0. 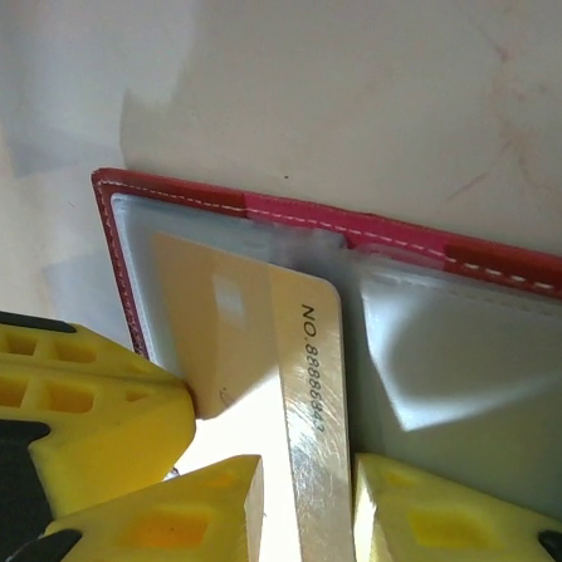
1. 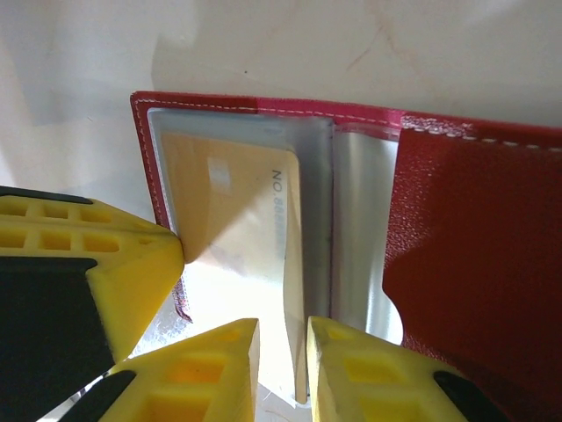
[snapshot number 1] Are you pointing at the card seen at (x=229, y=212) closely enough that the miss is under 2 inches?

yes

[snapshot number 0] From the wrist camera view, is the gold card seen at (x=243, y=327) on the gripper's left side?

yes

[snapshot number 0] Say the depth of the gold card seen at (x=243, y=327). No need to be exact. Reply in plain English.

About 4 inches.

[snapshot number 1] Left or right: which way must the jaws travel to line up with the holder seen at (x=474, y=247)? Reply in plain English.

Right, as far as I can tell.

